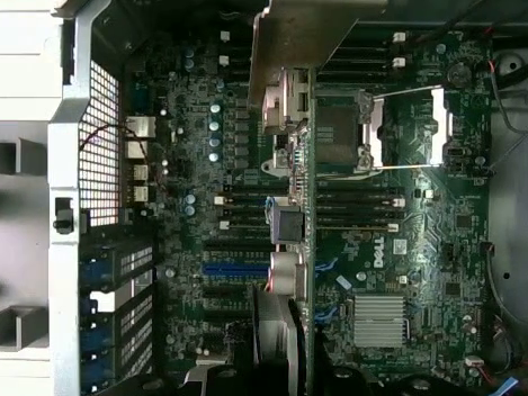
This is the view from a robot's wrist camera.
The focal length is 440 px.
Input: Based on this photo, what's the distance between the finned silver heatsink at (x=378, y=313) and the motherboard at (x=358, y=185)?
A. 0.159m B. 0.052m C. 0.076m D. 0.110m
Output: D
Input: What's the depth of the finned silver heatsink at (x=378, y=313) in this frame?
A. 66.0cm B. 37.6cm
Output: B
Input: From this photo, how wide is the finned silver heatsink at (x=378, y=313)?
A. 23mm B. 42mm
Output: B
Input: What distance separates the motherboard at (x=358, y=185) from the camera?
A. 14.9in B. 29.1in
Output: A
